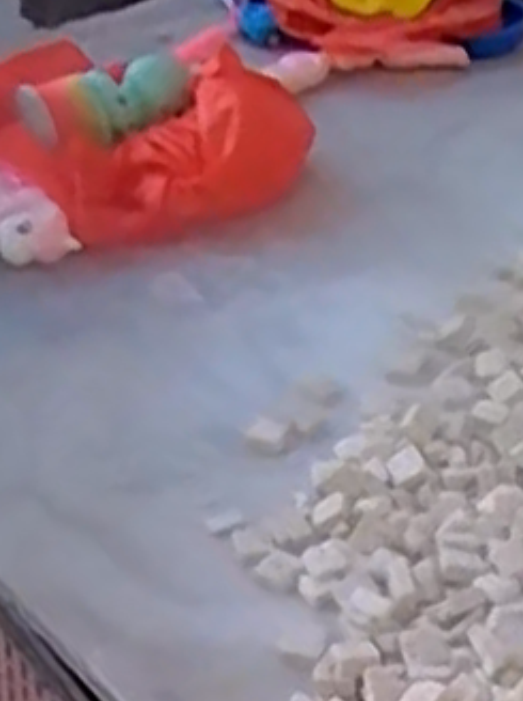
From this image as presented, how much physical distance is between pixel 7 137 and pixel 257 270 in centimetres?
16.2

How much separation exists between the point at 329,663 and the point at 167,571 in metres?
0.084

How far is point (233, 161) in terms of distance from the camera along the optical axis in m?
0.706

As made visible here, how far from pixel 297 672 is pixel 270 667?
1.1 cm

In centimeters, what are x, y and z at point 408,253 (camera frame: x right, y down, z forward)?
(7.5, -4.9, 69.2)

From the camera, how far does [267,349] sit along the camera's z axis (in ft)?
2.148

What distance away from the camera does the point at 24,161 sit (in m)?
0.743

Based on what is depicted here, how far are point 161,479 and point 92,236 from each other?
0.560 feet

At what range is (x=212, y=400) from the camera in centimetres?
62.3

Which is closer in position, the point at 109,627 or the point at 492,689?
the point at 492,689

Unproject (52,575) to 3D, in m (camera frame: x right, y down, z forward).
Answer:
(-0.087, 0.093, 0.545)

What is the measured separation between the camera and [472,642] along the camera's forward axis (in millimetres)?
469

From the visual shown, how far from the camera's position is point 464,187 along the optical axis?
2.425 feet

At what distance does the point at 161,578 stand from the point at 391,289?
214 millimetres

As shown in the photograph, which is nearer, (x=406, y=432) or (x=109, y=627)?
(x=109, y=627)

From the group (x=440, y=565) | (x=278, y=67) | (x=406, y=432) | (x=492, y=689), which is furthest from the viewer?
(x=278, y=67)

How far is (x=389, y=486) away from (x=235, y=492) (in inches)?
2.59

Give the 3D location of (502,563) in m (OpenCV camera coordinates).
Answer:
(0.091, 0.080, 0.498)

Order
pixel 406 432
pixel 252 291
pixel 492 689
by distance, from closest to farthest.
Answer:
pixel 492 689, pixel 406 432, pixel 252 291

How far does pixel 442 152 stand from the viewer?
2.526 ft

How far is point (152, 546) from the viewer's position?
54.4cm

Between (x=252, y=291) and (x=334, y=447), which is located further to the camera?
(x=252, y=291)

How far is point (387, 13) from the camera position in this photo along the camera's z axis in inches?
35.09
